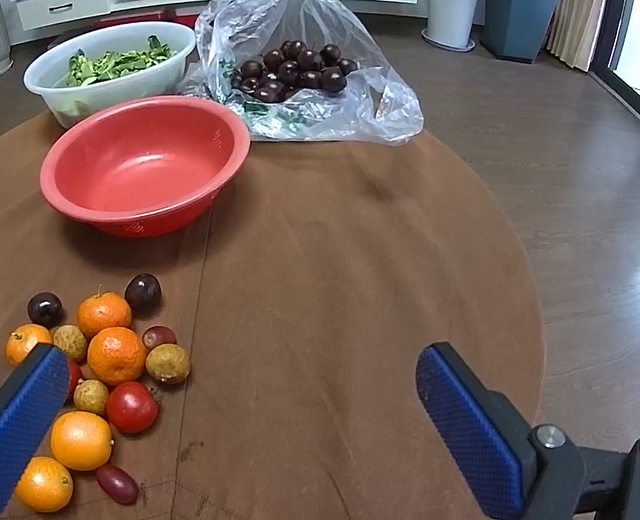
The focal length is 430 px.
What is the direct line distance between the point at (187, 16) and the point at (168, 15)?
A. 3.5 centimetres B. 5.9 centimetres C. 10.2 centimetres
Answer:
C
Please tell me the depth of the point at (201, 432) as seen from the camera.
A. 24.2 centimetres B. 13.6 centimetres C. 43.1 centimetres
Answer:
A
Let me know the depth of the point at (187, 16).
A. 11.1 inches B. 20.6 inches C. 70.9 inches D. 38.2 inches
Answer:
C
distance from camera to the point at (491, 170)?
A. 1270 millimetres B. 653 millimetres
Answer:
A
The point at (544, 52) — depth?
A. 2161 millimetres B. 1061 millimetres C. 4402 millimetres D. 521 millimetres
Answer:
A
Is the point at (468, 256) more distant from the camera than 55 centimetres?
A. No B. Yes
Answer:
A
